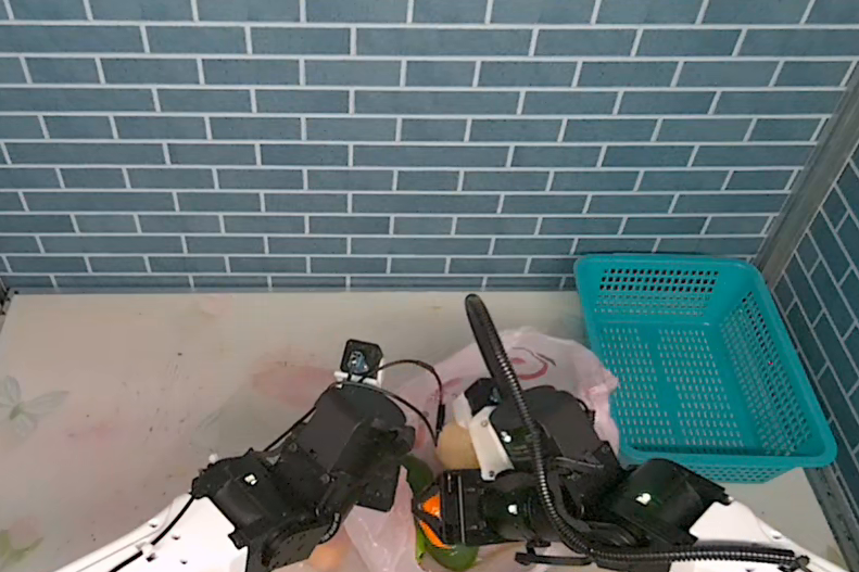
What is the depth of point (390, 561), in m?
0.746
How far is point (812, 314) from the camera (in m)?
1.139
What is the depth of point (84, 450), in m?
1.061
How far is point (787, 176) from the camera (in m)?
1.124
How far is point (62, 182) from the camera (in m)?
1.125
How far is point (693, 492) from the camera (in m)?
0.557
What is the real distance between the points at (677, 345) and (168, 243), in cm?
77.6
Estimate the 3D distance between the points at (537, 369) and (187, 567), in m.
0.501
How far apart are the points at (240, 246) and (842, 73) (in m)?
0.834
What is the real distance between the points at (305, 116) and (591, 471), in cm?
65.2
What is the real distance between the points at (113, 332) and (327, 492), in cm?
71.7
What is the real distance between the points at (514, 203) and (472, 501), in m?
0.595
